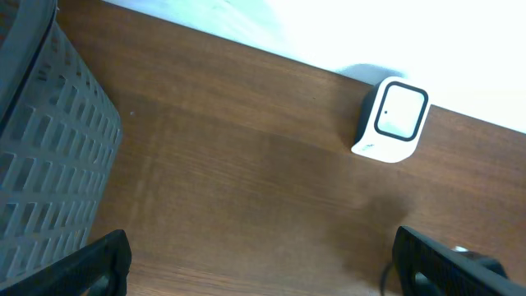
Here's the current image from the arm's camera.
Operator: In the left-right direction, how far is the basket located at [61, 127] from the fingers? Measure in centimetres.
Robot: 19.1 cm to the left
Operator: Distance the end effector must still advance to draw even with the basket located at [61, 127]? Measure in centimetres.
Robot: 16.2 cm
